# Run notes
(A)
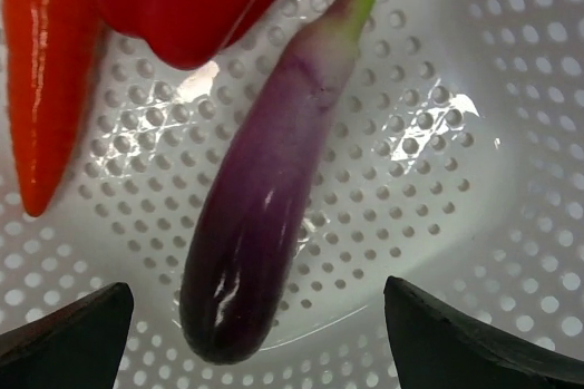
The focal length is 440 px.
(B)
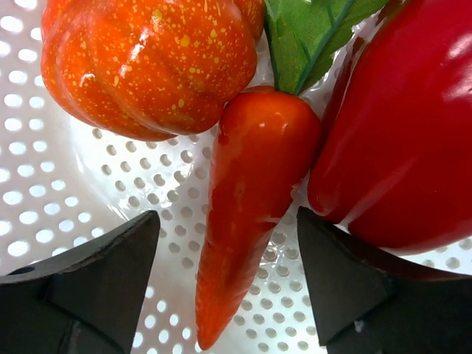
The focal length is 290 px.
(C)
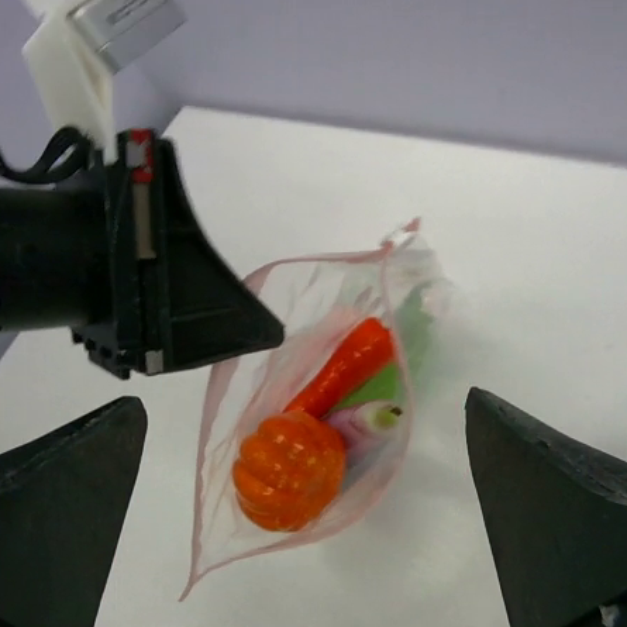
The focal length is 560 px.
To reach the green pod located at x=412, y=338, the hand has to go right.
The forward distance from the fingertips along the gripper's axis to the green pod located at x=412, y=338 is 24.8 cm.
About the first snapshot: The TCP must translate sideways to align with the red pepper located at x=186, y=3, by 1.9 cm left.
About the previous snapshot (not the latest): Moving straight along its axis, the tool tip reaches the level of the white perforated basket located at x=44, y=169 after 1.9 cm.
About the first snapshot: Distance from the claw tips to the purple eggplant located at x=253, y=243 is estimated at 2.5 cm.
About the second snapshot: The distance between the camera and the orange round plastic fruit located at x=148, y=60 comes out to 7.9 cm.
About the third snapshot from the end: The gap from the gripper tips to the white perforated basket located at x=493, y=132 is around 12.4 cm.
